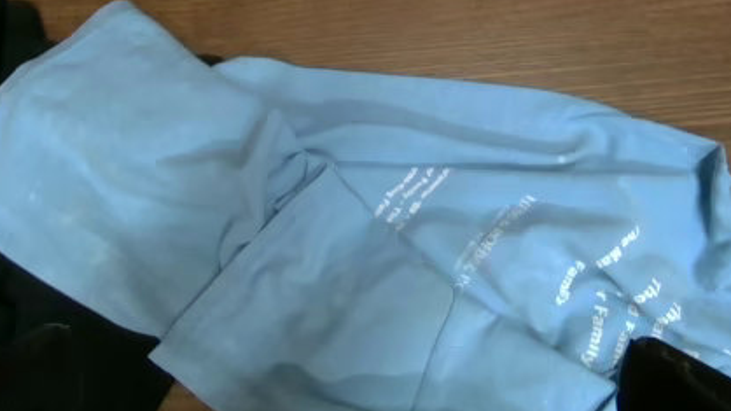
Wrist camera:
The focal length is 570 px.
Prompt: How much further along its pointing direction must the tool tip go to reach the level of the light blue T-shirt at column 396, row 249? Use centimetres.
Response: 22.9 centimetres

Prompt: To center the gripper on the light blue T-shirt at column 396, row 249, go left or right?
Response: Right

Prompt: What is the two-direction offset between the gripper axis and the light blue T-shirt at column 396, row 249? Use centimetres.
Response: 2.8 centimetres to the right, 14.0 centimetres down

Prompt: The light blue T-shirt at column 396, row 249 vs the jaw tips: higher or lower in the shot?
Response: Higher

